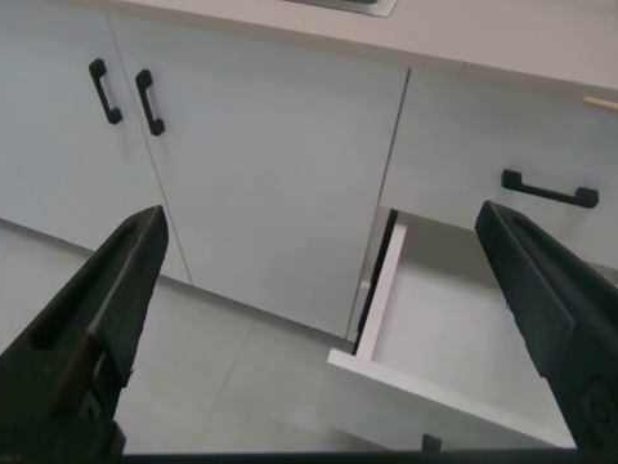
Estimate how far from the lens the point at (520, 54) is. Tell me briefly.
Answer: Roughly 44 centimetres from the viewpoint.
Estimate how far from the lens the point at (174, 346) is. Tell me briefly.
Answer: Roughly 98 centimetres from the viewpoint.
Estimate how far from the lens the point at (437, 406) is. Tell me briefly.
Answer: Roughly 45 centimetres from the viewpoint.
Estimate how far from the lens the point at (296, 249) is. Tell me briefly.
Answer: Roughly 75 centimetres from the viewpoint.
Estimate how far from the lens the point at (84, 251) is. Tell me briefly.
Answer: Roughly 114 centimetres from the viewpoint.
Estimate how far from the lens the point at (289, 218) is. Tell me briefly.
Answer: Roughly 69 centimetres from the viewpoint.
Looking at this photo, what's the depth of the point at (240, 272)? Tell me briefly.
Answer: Somewhere near 87 centimetres.
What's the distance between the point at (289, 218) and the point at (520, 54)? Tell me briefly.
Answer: About 39 centimetres apart.
